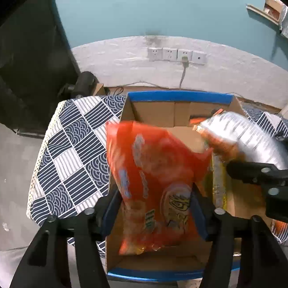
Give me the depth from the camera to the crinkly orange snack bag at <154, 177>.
102 millimetres
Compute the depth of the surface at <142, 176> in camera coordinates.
100 millimetres
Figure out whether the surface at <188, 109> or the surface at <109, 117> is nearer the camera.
the surface at <188, 109>
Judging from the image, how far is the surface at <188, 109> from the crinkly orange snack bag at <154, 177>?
223 millimetres
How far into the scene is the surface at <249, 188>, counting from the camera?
175 millimetres
